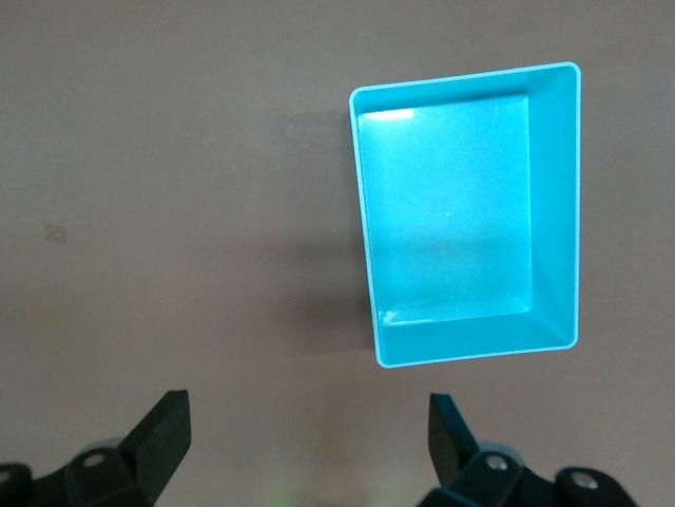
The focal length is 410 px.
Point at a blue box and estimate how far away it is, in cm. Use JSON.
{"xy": [467, 158], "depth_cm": 53.3}
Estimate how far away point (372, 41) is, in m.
0.505
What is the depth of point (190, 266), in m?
0.567
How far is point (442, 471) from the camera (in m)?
0.127
